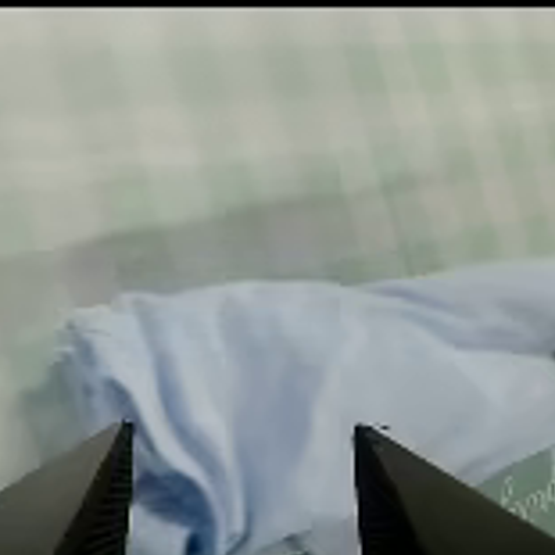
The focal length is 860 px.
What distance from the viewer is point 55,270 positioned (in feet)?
1.479

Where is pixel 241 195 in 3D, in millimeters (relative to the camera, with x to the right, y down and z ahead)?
(-22, -51, 539)

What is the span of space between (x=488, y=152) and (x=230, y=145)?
259mm

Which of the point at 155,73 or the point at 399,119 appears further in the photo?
the point at 399,119

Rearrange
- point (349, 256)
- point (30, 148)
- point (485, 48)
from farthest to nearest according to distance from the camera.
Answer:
point (485, 48) → point (349, 256) → point (30, 148)

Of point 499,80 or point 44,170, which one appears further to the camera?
point 499,80

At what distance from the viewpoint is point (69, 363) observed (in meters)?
0.443

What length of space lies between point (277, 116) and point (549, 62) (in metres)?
0.340

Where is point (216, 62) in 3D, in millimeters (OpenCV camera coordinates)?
(-39, -136, 552)

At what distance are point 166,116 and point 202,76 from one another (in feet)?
0.138

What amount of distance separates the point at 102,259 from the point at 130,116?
9.1 cm

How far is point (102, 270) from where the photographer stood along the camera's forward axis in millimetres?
468

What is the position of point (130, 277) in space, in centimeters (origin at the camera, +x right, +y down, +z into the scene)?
(-8.2, 0.0, 47.8)

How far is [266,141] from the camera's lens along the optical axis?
0.563m

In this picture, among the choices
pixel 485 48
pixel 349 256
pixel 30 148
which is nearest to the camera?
pixel 30 148

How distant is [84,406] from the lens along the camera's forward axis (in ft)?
1.454

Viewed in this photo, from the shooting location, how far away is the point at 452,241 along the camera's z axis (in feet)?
2.149

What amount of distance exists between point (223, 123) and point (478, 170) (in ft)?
0.800

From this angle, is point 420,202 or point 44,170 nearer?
point 44,170

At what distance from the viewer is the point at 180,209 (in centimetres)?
50.9

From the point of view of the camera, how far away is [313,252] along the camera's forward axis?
0.565m

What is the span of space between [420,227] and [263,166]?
14.4 cm

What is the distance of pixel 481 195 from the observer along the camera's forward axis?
689 mm
